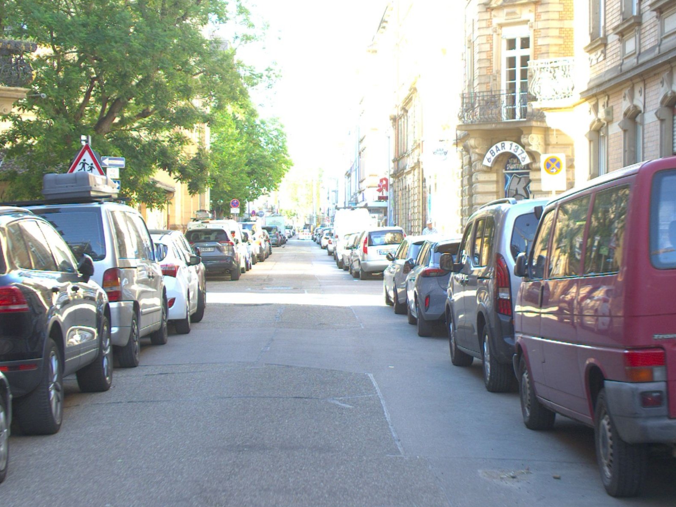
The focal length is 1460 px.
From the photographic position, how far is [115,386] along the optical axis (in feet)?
45.2

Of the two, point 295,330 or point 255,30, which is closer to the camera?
point 295,330

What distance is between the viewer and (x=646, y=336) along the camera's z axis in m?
7.84

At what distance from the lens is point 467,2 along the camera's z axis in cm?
5512

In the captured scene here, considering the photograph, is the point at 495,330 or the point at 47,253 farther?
the point at 495,330

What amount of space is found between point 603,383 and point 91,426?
14.2 feet

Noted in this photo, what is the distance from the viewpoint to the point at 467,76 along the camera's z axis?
55.1 metres

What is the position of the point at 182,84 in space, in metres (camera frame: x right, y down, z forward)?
(-4.83, -5.19, 45.21)

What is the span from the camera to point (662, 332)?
778 cm

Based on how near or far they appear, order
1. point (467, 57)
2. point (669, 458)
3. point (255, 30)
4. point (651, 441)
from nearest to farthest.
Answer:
point (651, 441) → point (669, 458) → point (255, 30) → point (467, 57)

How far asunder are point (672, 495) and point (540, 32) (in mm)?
37426

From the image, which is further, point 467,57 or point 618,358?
point 467,57

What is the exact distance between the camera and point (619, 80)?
87.7ft

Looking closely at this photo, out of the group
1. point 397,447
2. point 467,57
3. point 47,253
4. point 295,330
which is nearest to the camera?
point 397,447

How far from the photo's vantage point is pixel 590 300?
29.4 feet

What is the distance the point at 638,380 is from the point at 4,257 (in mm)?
4784

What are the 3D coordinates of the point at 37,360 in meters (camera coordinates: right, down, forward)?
(-2.14, 0.76, 10.40)

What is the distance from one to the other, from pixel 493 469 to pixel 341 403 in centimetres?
338

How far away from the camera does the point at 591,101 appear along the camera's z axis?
95.8 ft

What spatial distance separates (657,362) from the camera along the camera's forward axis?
7.80 metres

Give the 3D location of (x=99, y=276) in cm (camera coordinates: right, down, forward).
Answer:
(-215, 20, 1317)

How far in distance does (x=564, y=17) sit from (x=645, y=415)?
36946 mm

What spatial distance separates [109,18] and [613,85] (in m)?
17.6
